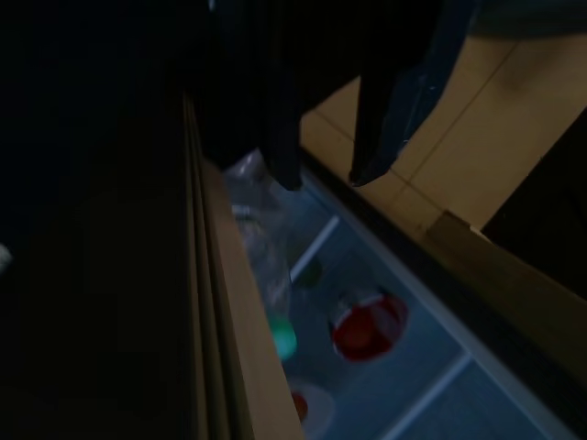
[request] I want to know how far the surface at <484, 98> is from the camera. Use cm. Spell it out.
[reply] eighty-six centimetres
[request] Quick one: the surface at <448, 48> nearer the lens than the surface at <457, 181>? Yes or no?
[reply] yes
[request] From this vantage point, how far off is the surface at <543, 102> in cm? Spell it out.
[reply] ninety centimetres
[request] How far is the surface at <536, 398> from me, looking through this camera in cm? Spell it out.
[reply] twenty-one centimetres
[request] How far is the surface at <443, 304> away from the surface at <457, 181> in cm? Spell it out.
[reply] seventy-four centimetres
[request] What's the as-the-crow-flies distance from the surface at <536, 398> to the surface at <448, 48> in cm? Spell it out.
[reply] twenty-two centimetres
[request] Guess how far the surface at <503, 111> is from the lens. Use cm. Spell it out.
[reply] eighty-eight centimetres
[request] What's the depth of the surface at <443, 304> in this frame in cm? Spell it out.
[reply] twenty-seven centimetres
